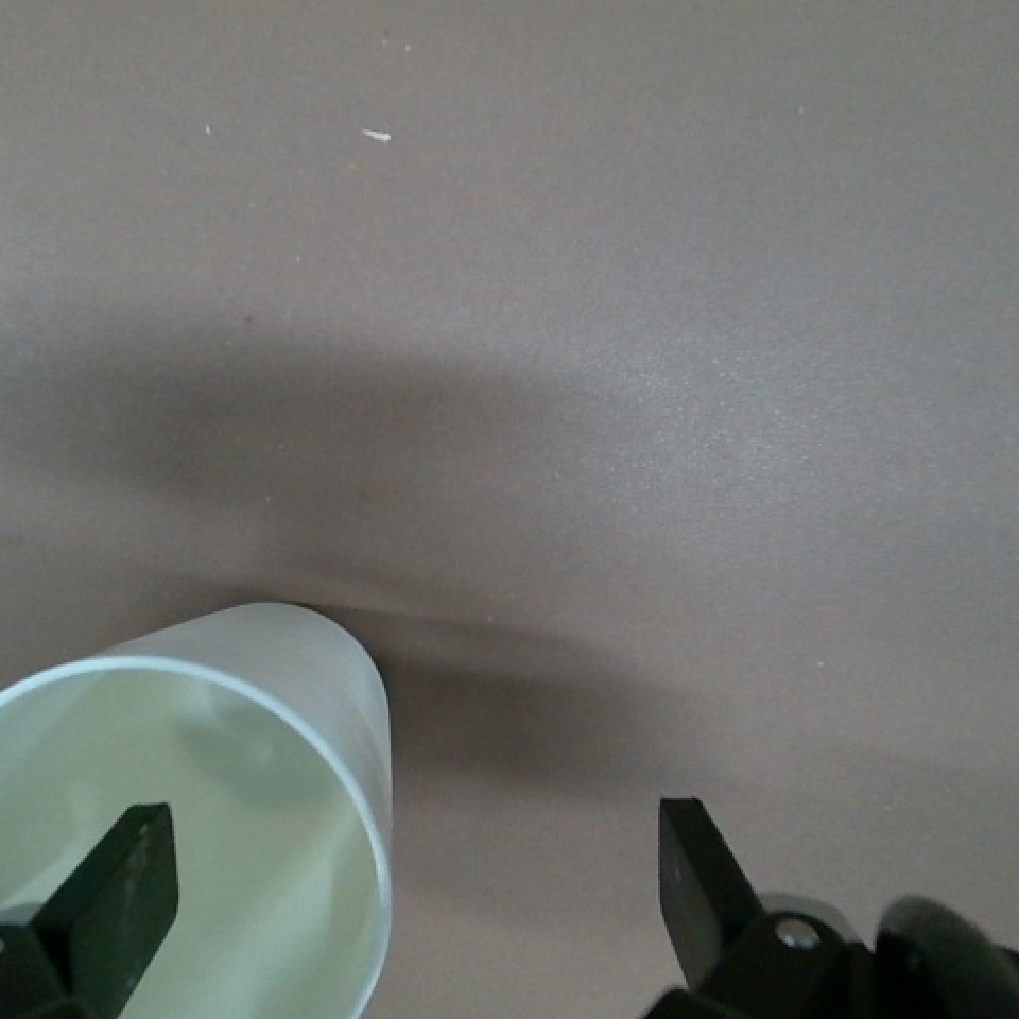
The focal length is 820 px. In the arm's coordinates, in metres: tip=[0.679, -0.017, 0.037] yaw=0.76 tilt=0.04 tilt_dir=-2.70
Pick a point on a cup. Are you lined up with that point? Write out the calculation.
Cup: pixel (9, 795)
Spot straight below the gripper: (416, 811)
Offset right in the picture ≈ -0.070 m
Offset up in the picture ≈ 0.012 m
Picture right, in the arm's axes = (cos(yaw), sin(yaw)) = (cos(0.76), sin(0.76)) = (0.725, 0.689)
Picture up, in the arm's axes = (-sin(yaw), cos(yaw)) = (-0.689, 0.725)
Move = offset right × picture right + offset up × picture up = -0.070 × (0.725, 0.689) + 0.012 × (-0.689, 0.725) = (-0.059, -0.040) m
Target = tip + move = (0.679, -0.017) + (-0.059, -0.040) = (0.620, -0.057) m
Distance to move = √((-0.059)² + (-0.040)²) = 0.071 m
Lined up (within 0.02 m)? 0.071 ≥ 0.02, so no
